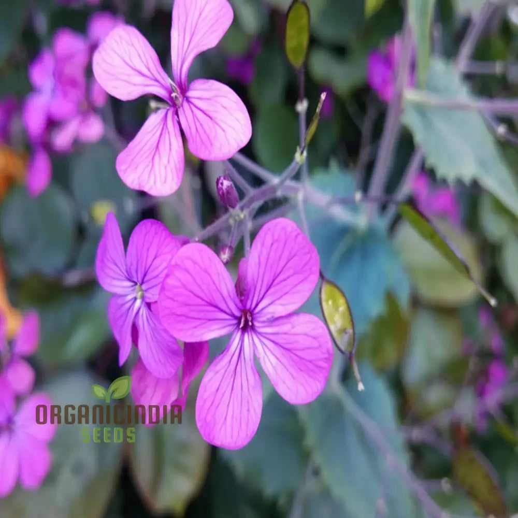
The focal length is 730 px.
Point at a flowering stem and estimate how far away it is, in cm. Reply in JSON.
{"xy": [392, 118], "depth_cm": 12.3}
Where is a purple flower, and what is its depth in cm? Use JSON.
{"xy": [249, 327], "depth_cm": 8.4}
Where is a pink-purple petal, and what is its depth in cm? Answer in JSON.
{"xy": [231, 396], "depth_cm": 7.9}
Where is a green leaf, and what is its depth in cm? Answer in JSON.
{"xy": [170, 463], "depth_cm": 14.3}
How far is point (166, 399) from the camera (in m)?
0.08
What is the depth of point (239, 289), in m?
0.08
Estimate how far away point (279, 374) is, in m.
0.08
